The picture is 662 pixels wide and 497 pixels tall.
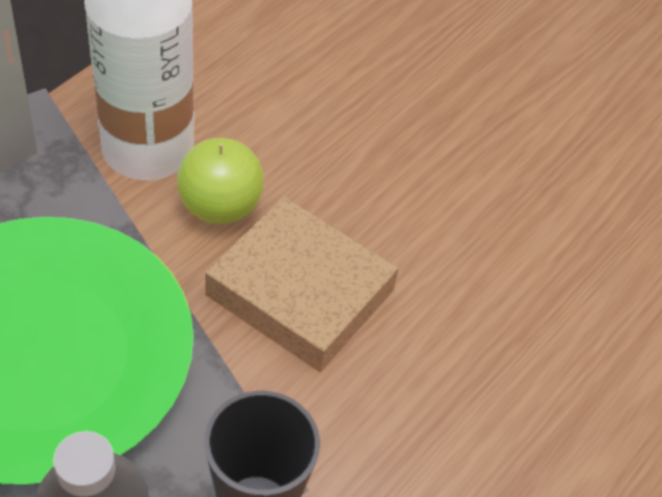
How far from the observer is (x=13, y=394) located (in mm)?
753

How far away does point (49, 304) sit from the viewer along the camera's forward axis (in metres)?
0.80

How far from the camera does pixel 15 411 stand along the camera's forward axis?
746 millimetres

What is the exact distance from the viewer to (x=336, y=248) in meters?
0.82

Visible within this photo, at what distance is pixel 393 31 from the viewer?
3.347 ft

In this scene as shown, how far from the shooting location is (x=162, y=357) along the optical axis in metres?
0.77

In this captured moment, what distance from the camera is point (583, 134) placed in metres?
0.96

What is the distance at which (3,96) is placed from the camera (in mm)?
824

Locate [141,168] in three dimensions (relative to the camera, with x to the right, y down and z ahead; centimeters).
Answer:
(-15.0, -6.3, 87.6)

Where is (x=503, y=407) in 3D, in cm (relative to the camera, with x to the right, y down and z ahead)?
(12.1, 11.2, 78.8)

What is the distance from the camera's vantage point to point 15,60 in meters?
0.81

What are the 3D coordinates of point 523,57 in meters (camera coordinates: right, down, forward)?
(0.172, -0.171, 1.013)
